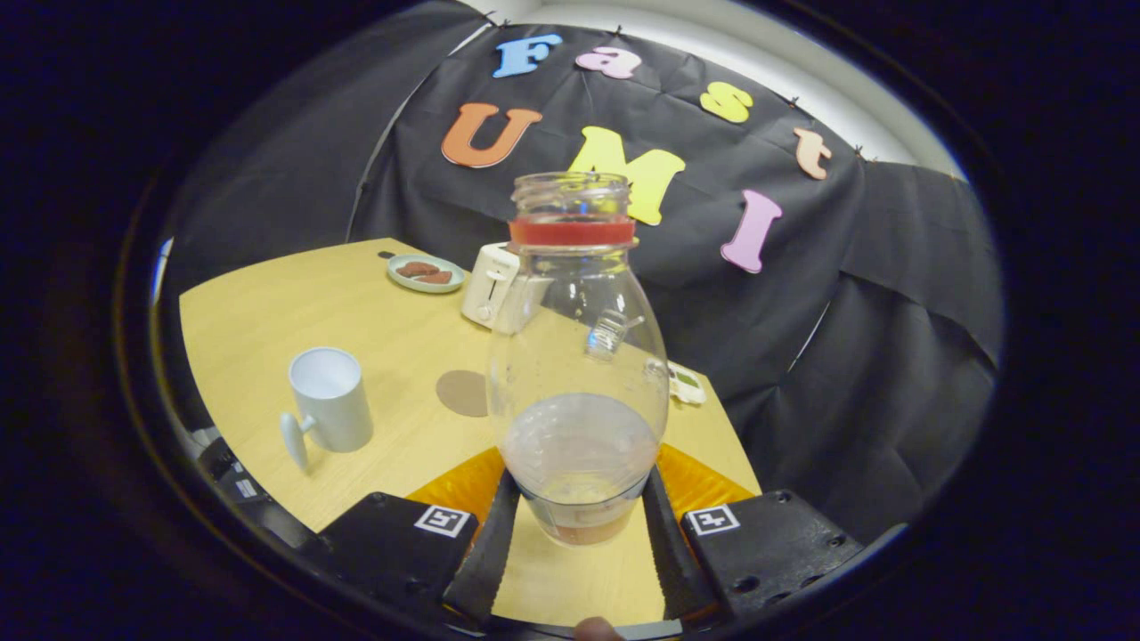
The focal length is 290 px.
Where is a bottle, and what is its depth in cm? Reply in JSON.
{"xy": [575, 363], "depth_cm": 8.1}
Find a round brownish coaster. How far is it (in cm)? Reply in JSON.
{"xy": [460, 388], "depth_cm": 39.4}
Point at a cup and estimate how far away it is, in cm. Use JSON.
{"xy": [350, 430], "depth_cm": 22.1}
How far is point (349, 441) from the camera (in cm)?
22.0
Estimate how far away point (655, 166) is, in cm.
73.5
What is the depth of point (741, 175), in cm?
69.9
